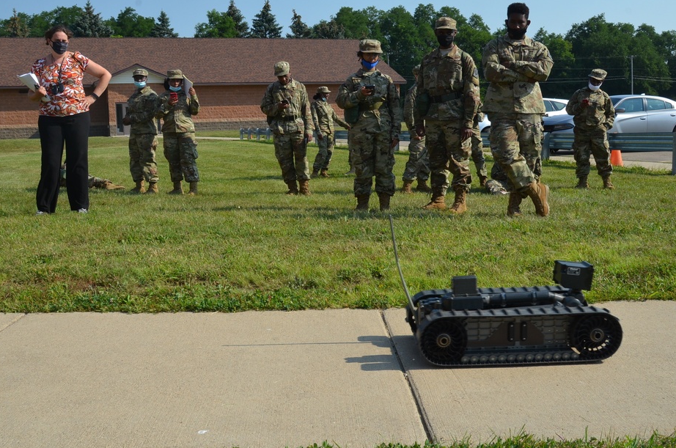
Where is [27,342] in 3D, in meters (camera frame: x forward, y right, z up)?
(4.58, -1.88, -0.71)

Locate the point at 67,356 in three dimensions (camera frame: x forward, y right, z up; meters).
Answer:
(4.29, -1.54, -0.75)

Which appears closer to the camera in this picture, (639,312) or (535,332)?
(535,332)

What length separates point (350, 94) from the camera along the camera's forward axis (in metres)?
8.98

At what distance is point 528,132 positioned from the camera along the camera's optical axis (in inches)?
326

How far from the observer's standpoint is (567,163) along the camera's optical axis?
60.9 feet

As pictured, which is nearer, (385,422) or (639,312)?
(385,422)

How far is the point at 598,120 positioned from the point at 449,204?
3792 millimetres

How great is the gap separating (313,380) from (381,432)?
698 mm

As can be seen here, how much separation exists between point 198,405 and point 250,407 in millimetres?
248

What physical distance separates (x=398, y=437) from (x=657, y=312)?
259 centimetres

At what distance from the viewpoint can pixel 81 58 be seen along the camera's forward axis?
362 inches

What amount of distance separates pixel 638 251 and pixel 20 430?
5041 mm

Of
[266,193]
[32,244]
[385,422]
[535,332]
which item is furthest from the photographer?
[266,193]

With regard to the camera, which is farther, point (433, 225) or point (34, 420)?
point (433, 225)

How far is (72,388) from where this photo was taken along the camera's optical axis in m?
3.80

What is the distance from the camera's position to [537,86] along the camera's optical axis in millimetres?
8343

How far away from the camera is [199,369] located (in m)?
4.04

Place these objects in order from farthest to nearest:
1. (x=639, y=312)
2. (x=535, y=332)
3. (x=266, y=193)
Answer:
(x=266, y=193), (x=639, y=312), (x=535, y=332)

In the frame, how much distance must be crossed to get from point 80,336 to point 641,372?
129 inches

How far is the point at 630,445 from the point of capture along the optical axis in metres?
2.98

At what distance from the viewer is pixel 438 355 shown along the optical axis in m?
3.96

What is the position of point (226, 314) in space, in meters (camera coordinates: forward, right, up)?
(5.19, -0.76, -0.62)
